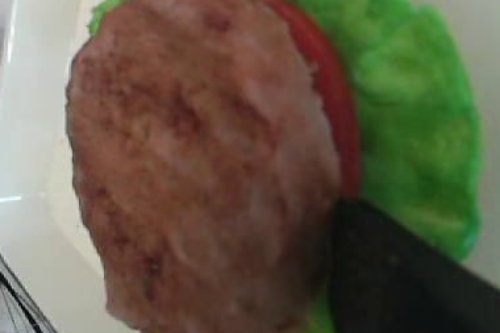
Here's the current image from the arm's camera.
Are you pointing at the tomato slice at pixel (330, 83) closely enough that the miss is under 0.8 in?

no

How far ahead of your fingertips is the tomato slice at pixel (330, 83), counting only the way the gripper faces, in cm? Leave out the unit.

2

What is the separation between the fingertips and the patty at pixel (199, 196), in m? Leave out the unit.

0.01

